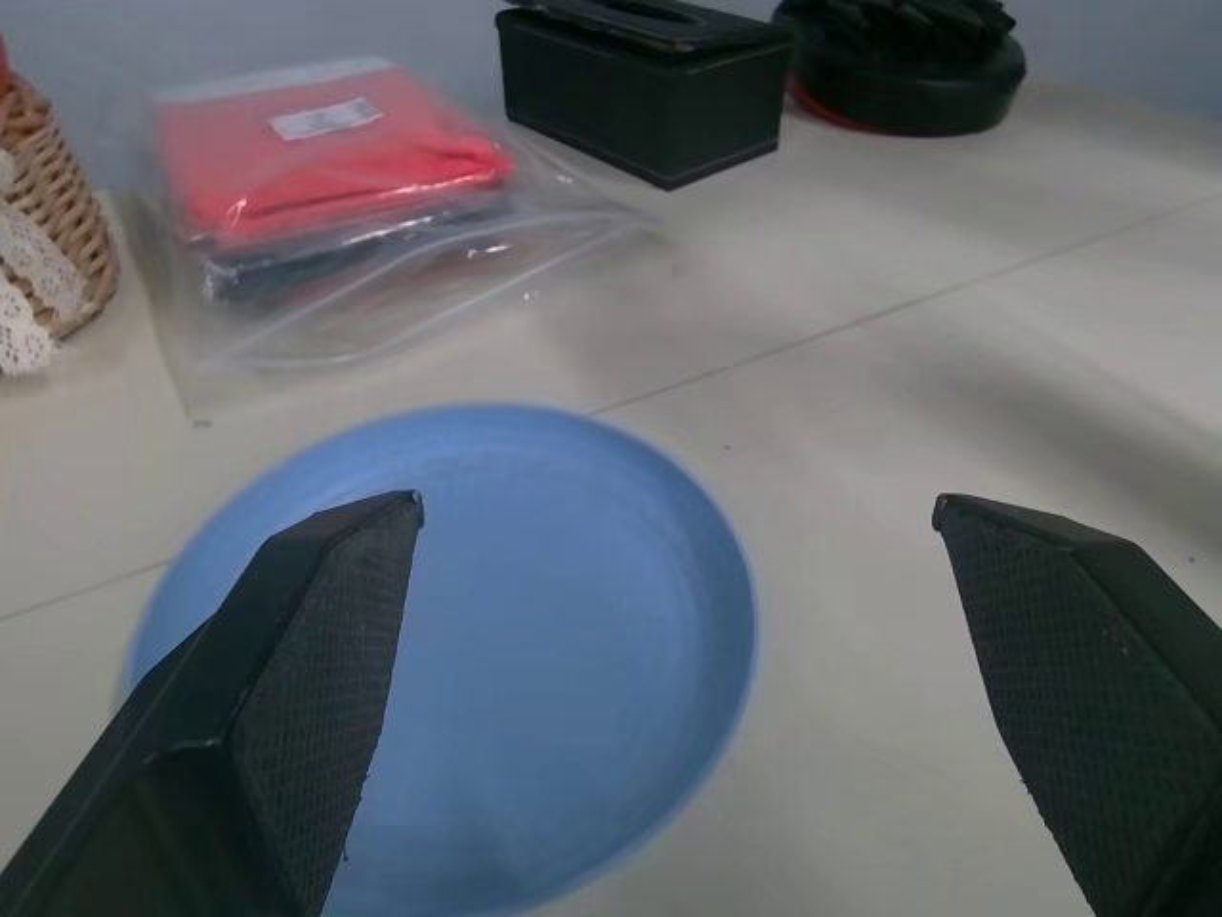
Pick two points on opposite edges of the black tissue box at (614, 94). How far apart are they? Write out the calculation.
Real span ≈ 21.6 cm
Endpoints: (505, 94), (783, 94)
Apparent span = 783 − 505 = 278 px
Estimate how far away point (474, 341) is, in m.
0.382
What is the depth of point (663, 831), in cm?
19.7
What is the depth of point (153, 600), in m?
0.233
